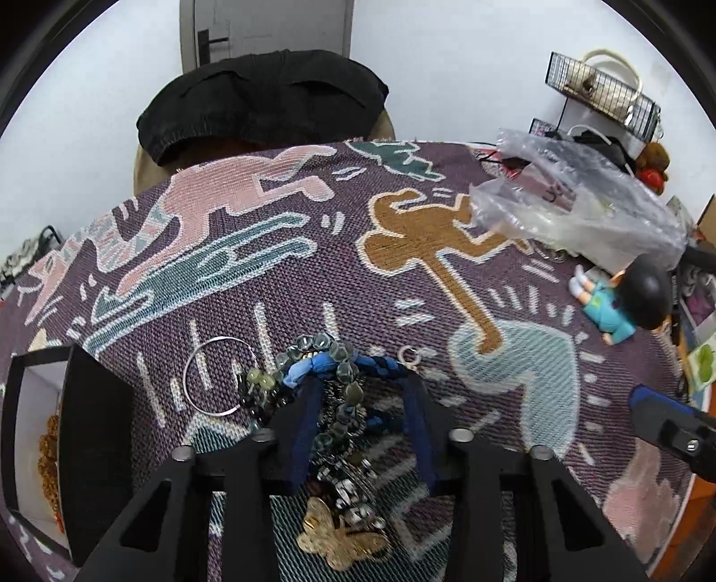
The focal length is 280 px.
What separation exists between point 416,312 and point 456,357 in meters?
0.040

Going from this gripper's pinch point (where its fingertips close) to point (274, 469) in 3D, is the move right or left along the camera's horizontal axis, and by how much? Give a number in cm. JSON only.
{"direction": "left", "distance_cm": 2.4}

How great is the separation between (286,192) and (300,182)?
0.98 inches

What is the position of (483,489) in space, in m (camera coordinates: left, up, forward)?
(-0.031, -0.045, 0.055)

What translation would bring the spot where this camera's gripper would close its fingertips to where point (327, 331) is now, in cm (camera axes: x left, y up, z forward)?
(2.0, 2.2, 3.7)

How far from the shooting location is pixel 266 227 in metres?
0.226

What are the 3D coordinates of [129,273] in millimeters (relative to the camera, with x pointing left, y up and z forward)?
(214, 35, 187)

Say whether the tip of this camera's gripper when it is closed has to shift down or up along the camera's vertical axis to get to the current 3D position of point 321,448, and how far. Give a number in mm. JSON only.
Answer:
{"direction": "down", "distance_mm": 29}

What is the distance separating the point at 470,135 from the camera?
753 mm

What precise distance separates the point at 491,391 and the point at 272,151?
327mm

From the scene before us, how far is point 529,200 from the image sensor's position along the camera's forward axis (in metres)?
0.231

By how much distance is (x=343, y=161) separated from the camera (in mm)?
298

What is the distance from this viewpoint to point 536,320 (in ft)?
0.600

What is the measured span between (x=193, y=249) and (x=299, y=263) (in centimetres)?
10.4

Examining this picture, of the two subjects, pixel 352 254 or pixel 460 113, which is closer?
pixel 352 254

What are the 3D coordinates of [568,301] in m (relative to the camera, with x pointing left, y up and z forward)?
(-0.190, 0.009, 0.198)

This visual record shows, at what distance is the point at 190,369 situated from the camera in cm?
14.4

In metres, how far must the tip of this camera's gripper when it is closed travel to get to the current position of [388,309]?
0.064

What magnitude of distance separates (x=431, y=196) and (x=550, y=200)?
13.5cm

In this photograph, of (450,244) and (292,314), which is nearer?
(292,314)

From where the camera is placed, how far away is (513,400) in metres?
0.145

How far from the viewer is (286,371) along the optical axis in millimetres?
127

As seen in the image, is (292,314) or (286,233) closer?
(292,314)

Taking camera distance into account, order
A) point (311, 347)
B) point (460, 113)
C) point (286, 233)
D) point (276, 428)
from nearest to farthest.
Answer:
1. point (276, 428)
2. point (311, 347)
3. point (286, 233)
4. point (460, 113)

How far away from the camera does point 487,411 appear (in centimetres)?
14.2

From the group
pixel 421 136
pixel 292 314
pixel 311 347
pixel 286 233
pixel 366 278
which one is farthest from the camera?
pixel 421 136

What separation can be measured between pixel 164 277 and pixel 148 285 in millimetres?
17
